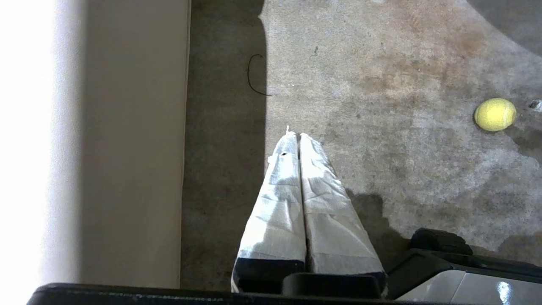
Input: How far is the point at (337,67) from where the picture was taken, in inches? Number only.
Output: 23.2
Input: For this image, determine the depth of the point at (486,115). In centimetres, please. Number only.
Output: 54.5
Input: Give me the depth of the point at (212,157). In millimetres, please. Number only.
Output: 592
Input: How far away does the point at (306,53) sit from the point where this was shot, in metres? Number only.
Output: 0.590
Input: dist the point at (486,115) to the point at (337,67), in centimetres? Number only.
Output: 31.3
